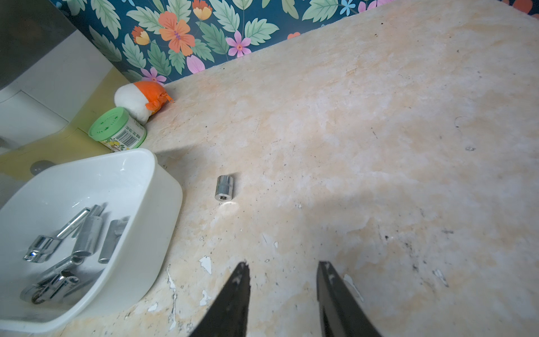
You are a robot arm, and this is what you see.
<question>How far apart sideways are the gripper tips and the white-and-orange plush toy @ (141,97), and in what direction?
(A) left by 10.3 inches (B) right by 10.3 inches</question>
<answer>(A)</answer>
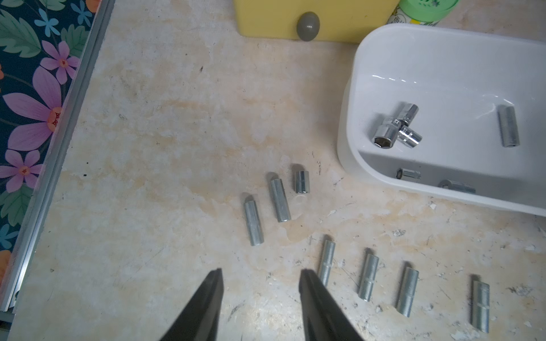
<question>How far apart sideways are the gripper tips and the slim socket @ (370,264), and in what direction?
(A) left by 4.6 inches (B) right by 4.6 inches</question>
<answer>(B)</answer>
